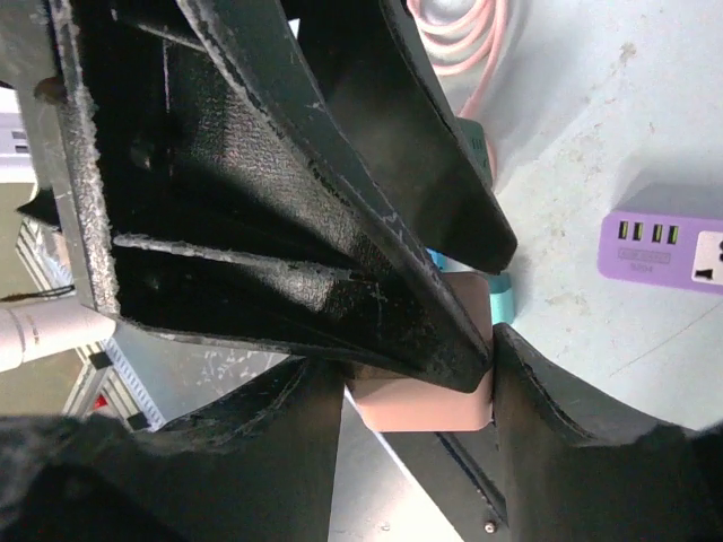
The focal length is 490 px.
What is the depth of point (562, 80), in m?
0.37
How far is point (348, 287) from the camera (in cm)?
10.0
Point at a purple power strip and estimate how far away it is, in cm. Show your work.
Pixel: (646, 253)
Edges: (681, 287), (687, 217)
Size in the image = sqrt((687 - 681)**2 + (287 - 217)**2) = 70 px
Actual size ~ 4.7 cm
Distance from the camera = focal length * actual size / size in the image = 490 * 4.7 / 70 = 32.9 cm
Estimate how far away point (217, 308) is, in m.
0.11
